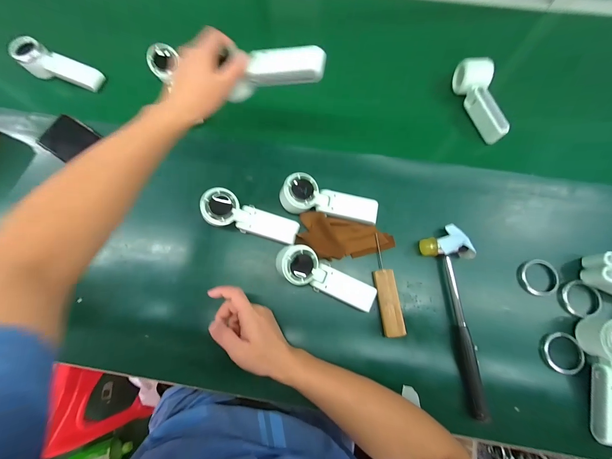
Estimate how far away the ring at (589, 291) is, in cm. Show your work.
Edges: (560, 299), (602, 299)
Physical span ≈ 6.9 cm
Span in pixels = 602 - 560 = 42 px
Focal length ≈ 260 px
Depth = focal length · physical span / span in pixels = 260 · 6.9 / 42 = 42.7 cm
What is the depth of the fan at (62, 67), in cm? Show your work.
Edges: (8, 44), (99, 89)
Physical span ≈ 21.2 cm
Span in pixels = √((99 - 8)² + (89 - 44)²) = 102 px
Depth = focal length · physical span / span in pixels = 260 · 21.2 / 102 = 54.0 cm
